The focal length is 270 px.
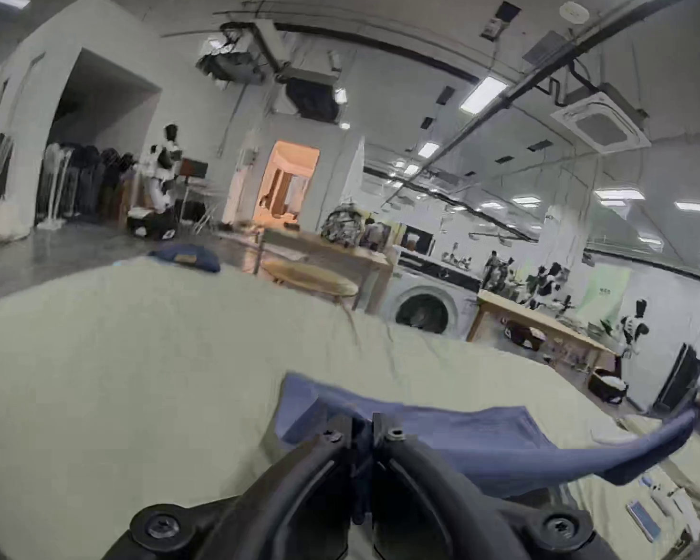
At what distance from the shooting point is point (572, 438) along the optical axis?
53.1cm

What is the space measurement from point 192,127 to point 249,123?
1.339 meters

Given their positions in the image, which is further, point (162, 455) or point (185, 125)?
point (185, 125)

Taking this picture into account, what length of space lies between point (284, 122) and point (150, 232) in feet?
15.056

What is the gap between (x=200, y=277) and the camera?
2.757 feet

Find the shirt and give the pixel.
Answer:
(470, 440)

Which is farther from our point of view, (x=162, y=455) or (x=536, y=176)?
(x=536, y=176)

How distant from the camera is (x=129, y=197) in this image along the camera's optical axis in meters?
3.490

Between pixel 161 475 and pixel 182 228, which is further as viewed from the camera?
pixel 182 228

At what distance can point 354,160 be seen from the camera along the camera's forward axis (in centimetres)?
631.1

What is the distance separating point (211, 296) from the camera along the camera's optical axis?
73.4 cm

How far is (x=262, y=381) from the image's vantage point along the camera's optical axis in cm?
47.4

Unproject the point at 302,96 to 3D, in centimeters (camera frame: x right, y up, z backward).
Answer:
(-100.9, 385.8, -483.1)

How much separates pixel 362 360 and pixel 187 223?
5288mm

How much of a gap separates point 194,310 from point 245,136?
6057 mm

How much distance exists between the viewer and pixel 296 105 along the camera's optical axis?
17.424ft

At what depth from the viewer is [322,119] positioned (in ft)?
19.346

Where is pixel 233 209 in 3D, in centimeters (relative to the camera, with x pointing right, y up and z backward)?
(-275.1, 169.5, -593.4)
